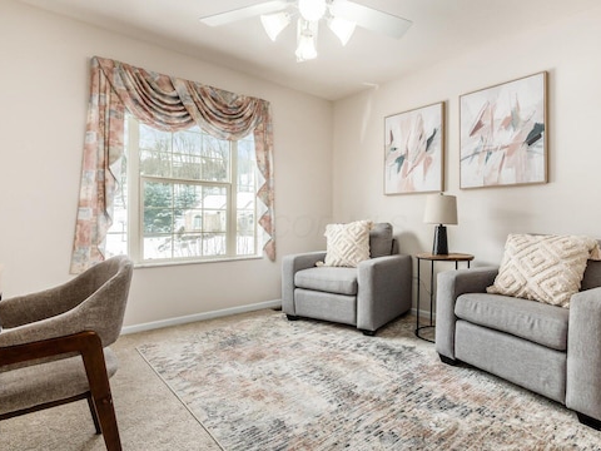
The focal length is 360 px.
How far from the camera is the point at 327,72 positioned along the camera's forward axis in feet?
12.0

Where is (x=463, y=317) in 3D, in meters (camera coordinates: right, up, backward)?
(1.03, -0.58, -2.19)

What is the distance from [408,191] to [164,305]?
2.59 metres

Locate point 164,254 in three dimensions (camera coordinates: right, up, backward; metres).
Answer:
(-1.24, -0.27, -3.43)

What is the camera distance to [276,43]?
3.14 m

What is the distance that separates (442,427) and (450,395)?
0.34 metres

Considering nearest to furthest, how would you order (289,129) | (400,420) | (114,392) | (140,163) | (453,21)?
(400,420)
(114,392)
(453,21)
(140,163)
(289,129)

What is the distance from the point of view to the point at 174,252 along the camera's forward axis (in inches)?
137

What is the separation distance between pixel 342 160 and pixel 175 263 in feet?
7.48

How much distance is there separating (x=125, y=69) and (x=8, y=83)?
777 mm

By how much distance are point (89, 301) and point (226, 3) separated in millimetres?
2167

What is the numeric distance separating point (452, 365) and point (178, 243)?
8.45 feet

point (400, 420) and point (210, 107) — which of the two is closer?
point (400, 420)

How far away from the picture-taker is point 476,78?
121 inches

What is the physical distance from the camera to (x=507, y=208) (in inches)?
113

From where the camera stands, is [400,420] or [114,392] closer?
[400,420]

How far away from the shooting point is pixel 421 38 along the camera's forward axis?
2.90 meters

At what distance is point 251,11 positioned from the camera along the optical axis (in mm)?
1972

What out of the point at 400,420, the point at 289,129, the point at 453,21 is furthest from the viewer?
the point at 289,129

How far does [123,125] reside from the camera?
120 inches

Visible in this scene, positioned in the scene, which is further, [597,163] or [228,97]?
[228,97]

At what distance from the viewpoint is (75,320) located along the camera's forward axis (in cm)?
132

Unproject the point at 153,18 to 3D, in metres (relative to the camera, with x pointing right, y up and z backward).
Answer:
(-1.10, 1.57, -2.81)
